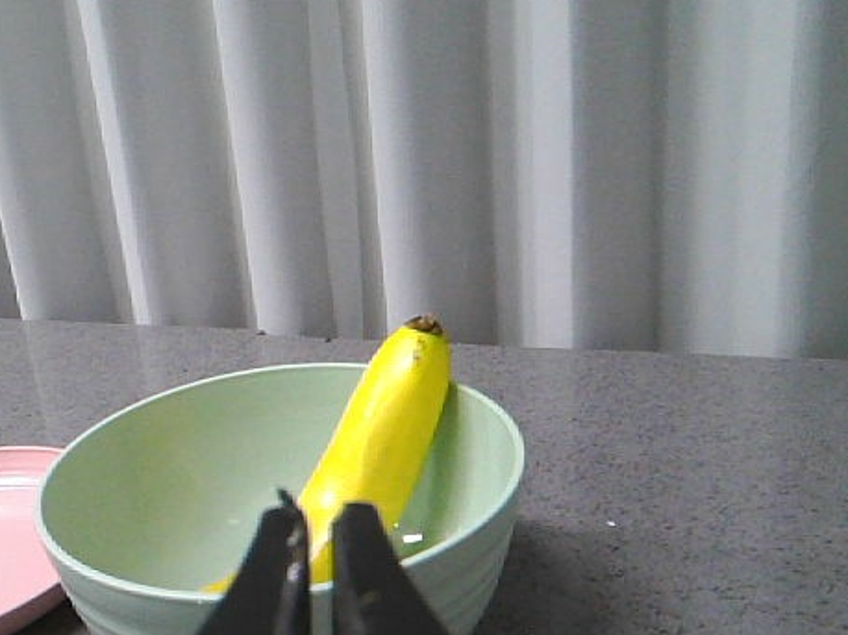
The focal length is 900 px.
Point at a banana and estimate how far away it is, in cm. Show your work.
Position in the image: (369, 463)
Edge pixels: (335, 430), (419, 473)
Size in pixels = √((419 − 335)² + (473 − 430)²) = 94 px
Real size ≈ 4.2 cm
Depth = focal length × real size ÷ size in pixels = 900 × 4.2 ÷ 94 = 40.2 cm
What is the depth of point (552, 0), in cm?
64.0
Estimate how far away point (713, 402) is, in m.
0.59
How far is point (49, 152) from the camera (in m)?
0.86
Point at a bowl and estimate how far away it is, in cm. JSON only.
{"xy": [156, 498], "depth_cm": 43.7}
